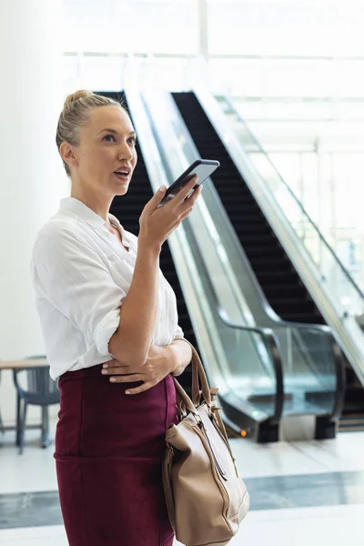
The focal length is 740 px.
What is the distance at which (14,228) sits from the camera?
8.52m

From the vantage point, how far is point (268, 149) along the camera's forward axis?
18.3m

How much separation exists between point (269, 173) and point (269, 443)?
5587mm

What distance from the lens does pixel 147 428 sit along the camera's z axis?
165 centimetres

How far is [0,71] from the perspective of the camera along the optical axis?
8.66 meters

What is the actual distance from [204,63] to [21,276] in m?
10.5

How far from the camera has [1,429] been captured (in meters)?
7.78

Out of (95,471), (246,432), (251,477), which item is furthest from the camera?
(246,432)

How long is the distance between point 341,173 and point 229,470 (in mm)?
17719

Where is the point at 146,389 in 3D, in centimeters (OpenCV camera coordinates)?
(-8, 26, 166)

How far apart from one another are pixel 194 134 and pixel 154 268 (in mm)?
12950

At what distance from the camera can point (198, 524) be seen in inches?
64.9

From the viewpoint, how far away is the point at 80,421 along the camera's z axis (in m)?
1.63

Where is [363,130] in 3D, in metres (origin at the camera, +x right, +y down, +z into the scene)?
(4.44, -3.49, 18.03)

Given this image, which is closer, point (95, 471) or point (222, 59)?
point (95, 471)

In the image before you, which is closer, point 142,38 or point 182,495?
point 182,495

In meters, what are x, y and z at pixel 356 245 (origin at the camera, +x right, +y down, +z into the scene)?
(4.37, -0.70, 18.47)

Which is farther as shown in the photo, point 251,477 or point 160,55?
point 160,55

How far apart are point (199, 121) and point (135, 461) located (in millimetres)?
13953

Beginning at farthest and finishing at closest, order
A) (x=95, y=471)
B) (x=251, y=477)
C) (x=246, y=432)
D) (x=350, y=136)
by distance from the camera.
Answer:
(x=350, y=136)
(x=246, y=432)
(x=251, y=477)
(x=95, y=471)

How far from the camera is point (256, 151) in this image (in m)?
12.3

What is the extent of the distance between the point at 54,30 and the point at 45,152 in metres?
1.94

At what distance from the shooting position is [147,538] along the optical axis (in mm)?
1647
